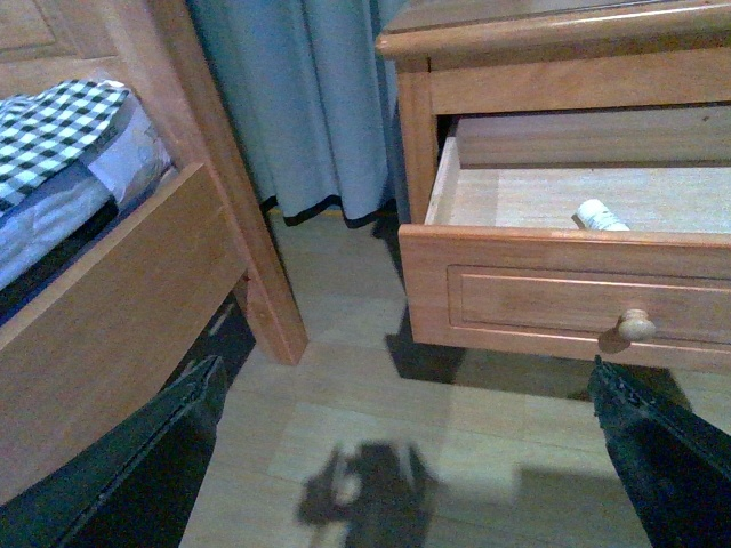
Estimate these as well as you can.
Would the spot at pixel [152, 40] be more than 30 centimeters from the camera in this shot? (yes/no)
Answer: Yes
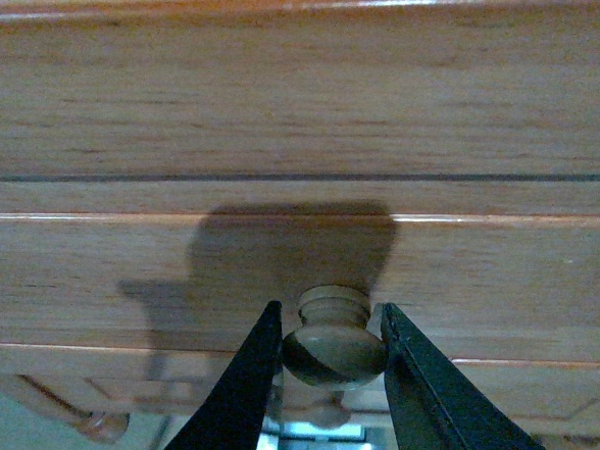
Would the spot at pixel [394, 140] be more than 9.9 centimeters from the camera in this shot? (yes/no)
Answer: No
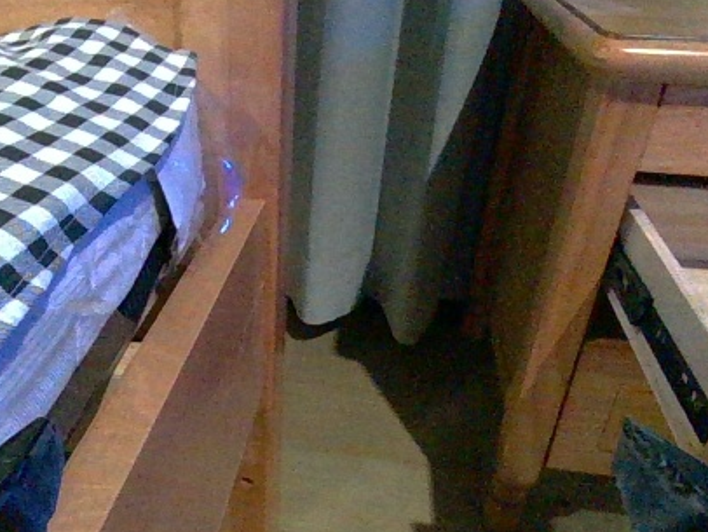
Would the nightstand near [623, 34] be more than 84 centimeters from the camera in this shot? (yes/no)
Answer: No
